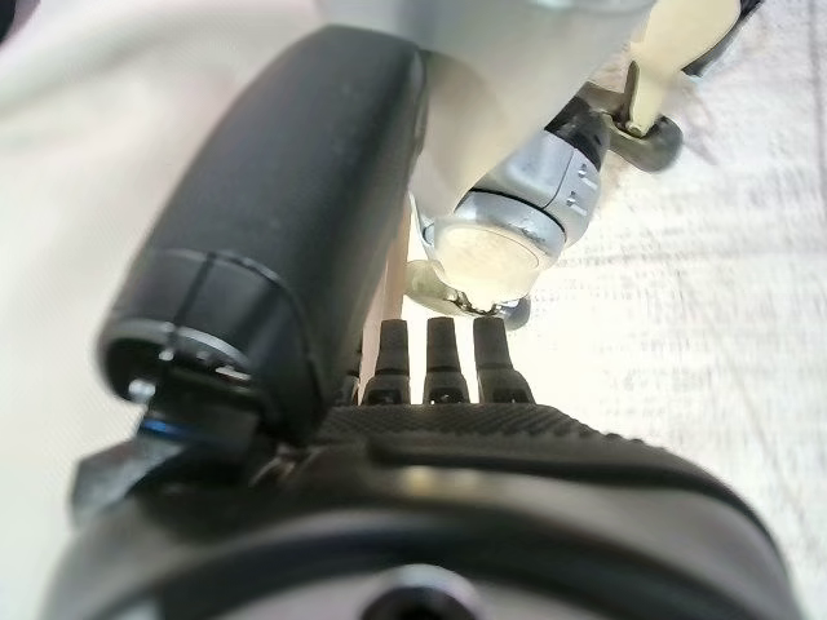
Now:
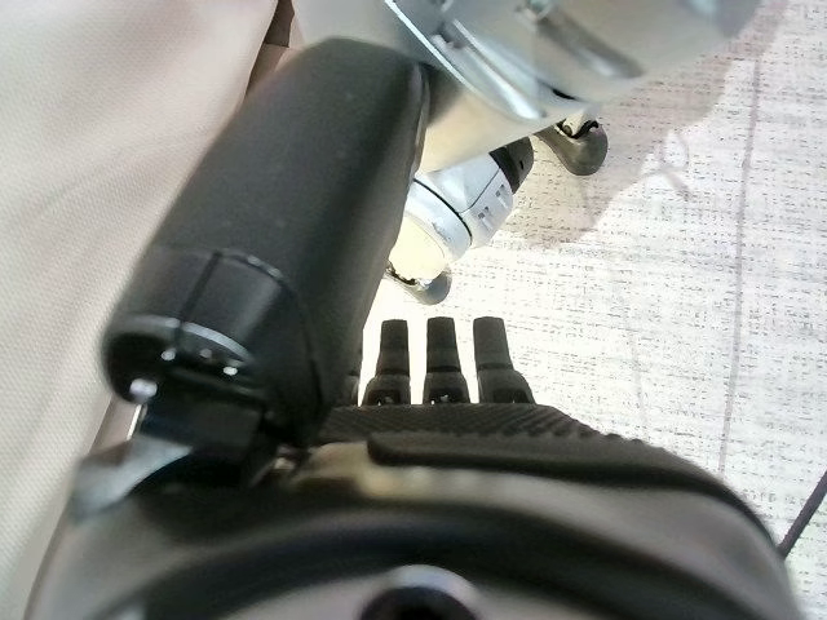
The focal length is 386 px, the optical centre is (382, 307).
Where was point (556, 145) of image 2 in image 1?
[622, 148]
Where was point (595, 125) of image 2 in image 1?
[664, 120]
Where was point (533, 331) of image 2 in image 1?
[630, 349]
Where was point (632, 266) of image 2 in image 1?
[731, 263]
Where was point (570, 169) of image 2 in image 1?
[641, 169]
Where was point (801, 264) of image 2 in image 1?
out of view
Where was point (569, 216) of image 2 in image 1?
[647, 220]
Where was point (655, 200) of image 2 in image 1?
[743, 188]
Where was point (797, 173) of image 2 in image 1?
out of view
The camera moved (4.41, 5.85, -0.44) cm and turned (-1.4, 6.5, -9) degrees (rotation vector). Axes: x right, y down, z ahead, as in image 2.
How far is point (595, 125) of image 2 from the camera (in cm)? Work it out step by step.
Same point in image 1: (664, 120)
Lens distortion: small
With the camera's turn undone = (664, 120) rotated by (1.4, -6.5, 9) degrees = (628, 163)
Parallax in y = 163 - 125 = 38 px
Pixels from centre = 163 - 307 = -144 px
Depth = (focal length * move down - pixels from centre * move ahead) / parallax = (386 * 5.85 - (-144) * (-0.44)) / 38 = (2258.1 - 63.36) / 38 = 2194.74 / 38 = 57.8 cm
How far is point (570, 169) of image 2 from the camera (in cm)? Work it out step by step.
Same point in image 1: (641, 169)
Lens distortion: small
With the camera's turn undone = (641, 169) rotated by (1.4, -6.5, 9) degrees = (601, 205)
Parallax in y = 205 - 169 = 36 px
Pixels from centre = 205 - 307 = -102 px
Depth = (focal length * move down - pixels from centre * move ahead) / parallax = (386 * 5.85 - (-102) * (-0.44)) / 36 = (2258.1 - 44.88) / 36 = 2213.22 / 36 = 61.5 cm
